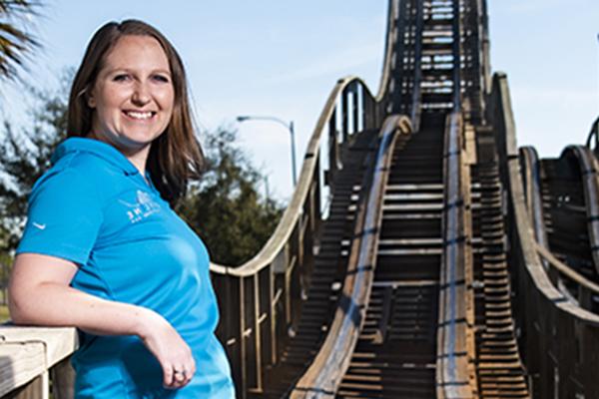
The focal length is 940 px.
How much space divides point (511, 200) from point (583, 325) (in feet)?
19.3

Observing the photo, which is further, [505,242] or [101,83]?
[505,242]

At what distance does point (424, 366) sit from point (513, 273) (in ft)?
10.7

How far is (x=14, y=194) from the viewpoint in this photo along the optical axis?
71.1ft

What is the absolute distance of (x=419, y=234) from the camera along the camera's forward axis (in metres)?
11.1

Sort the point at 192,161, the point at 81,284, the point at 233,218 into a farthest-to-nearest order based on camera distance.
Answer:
1. the point at 233,218
2. the point at 192,161
3. the point at 81,284

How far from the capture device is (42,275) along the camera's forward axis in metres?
1.39

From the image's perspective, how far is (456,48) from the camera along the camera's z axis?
861 inches

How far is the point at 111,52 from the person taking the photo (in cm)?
167

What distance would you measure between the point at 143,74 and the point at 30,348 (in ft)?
2.16

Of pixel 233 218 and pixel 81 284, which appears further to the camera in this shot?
pixel 233 218

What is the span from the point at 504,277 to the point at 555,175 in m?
5.69

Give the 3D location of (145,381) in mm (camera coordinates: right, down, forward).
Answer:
(-247, 292, 1505)

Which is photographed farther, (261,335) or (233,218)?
(233,218)

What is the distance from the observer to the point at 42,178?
1.48 meters

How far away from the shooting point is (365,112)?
17062 millimetres

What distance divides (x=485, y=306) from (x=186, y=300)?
884cm

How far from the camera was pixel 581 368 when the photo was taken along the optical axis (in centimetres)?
589

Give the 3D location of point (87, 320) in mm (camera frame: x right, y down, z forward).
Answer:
(-316, 181, 1397)

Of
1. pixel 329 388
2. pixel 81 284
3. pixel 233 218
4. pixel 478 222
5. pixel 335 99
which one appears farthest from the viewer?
pixel 233 218

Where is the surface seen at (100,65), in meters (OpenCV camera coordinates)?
(-0.35, -0.24, 1.67)

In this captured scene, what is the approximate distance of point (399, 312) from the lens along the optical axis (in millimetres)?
9977

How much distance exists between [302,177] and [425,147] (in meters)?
2.70
